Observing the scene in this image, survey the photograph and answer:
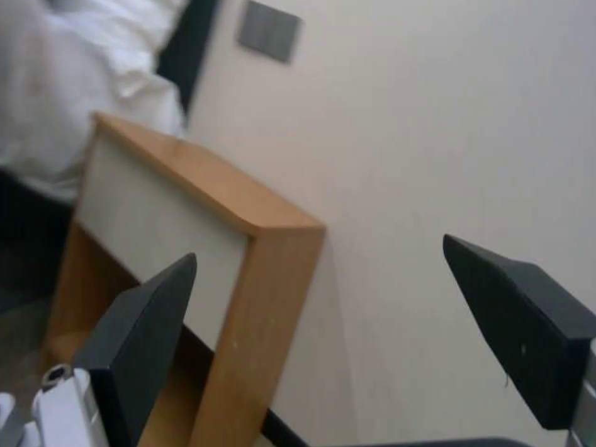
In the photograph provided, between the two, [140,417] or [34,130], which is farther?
[34,130]

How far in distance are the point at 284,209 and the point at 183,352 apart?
1.298 ft

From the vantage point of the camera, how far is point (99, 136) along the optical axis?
0.557 meters

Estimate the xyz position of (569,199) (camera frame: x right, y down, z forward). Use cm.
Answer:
(49.5, -3.3, 55.5)

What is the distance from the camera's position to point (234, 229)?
0.444 m

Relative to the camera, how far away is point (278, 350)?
69.6 centimetres

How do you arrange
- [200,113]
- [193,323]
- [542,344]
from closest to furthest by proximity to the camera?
[542,344]
[193,323]
[200,113]

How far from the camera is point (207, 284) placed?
46.6 centimetres

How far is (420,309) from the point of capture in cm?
65.5

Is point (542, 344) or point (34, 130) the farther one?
point (34, 130)

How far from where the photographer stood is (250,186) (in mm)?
677

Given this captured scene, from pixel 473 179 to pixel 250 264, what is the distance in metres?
0.469

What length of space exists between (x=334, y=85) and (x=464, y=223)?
368 mm

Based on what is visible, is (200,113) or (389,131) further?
(200,113)

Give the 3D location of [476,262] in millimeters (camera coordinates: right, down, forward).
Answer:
(60, 10, 103)

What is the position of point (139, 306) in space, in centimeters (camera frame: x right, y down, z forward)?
(-4.6, 1.8, 8.8)

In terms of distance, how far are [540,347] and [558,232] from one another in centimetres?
64.2

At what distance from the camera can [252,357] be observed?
1.862ft

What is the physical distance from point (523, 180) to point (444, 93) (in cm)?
19.7

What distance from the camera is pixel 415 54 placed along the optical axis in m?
0.658

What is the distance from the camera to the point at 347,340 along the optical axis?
71.7cm

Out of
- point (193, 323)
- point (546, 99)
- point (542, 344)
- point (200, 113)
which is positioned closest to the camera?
point (542, 344)

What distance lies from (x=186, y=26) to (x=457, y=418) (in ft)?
3.128
